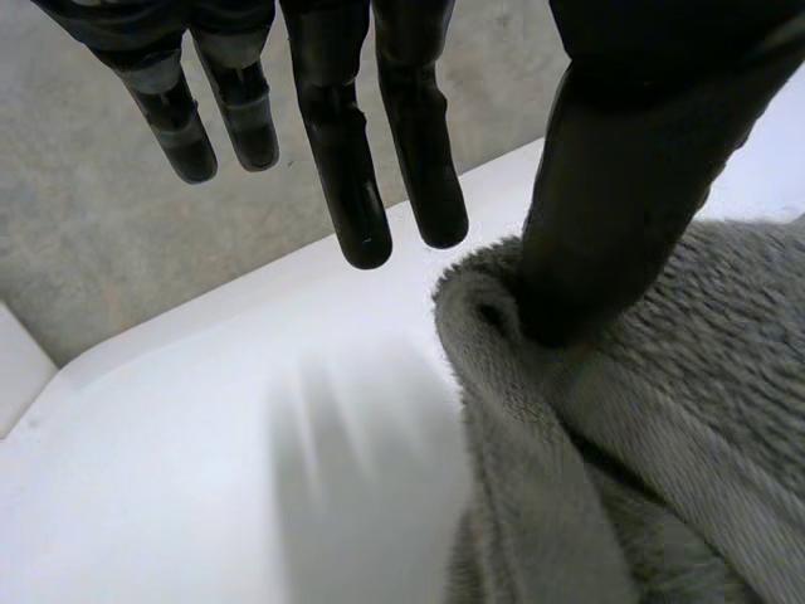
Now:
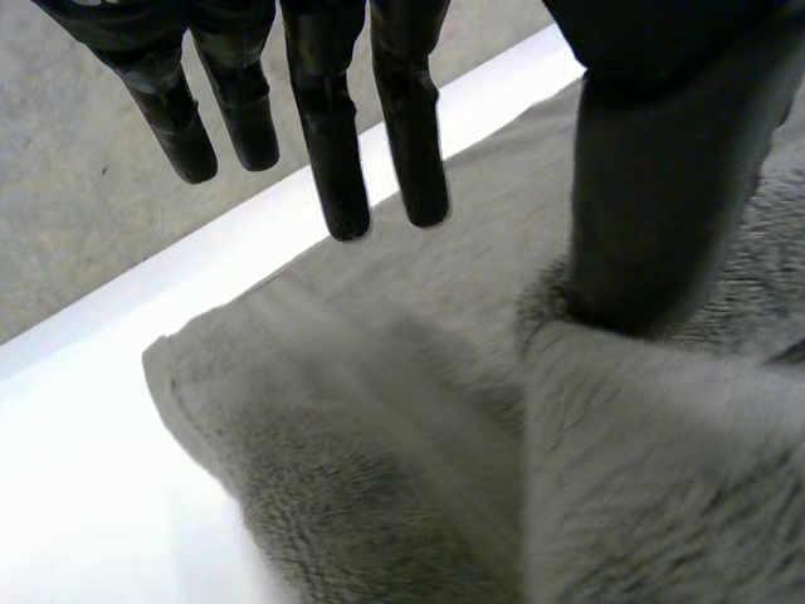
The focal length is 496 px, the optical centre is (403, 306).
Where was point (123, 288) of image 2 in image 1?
[292, 266]
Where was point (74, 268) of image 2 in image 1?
[255, 243]
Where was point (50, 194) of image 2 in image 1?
[248, 177]
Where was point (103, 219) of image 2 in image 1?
[284, 203]
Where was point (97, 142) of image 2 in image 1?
[290, 136]
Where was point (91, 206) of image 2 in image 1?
[276, 191]
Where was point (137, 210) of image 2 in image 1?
[313, 198]
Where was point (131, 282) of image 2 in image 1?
[299, 262]
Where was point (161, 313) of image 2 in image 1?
[323, 295]
